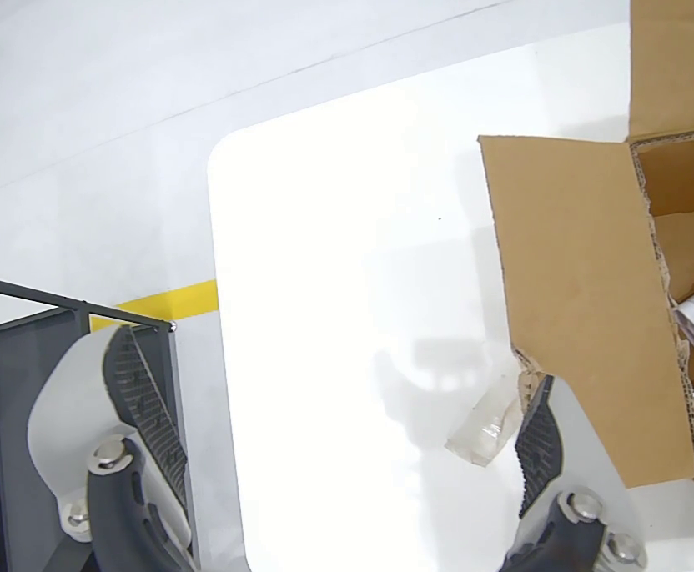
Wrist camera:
Point x=12, y=252 nearer to the lens than point x=223, y=384?

no

What's the camera's distance to point x=201, y=156? Spell it out.

four feet

Please determine how far apart point x=35, y=170 and point x=361, y=544 are. Spell it out.

six feet

Which of point x=506, y=148 and point x=361, y=544 is at the front, depth-wise?

point x=506, y=148

